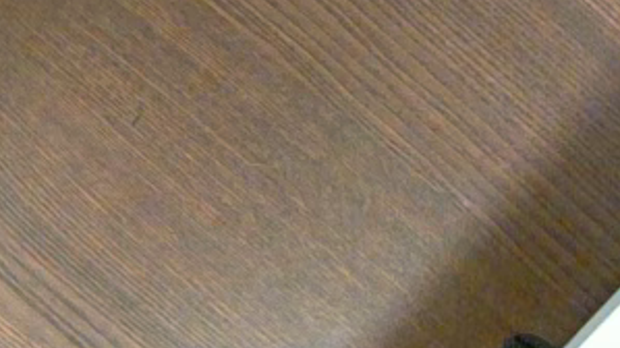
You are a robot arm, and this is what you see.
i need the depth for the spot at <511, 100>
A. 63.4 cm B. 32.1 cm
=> B. 32.1 cm
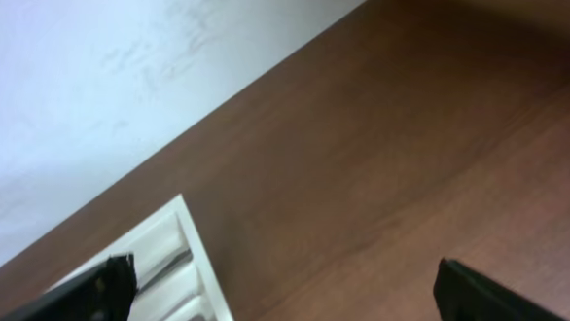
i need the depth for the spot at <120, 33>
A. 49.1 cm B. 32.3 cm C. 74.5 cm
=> A. 49.1 cm
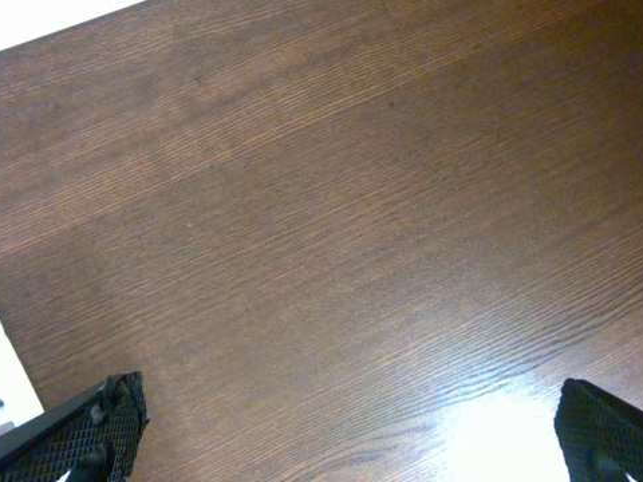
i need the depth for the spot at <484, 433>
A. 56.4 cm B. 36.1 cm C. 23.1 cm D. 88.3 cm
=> B. 36.1 cm
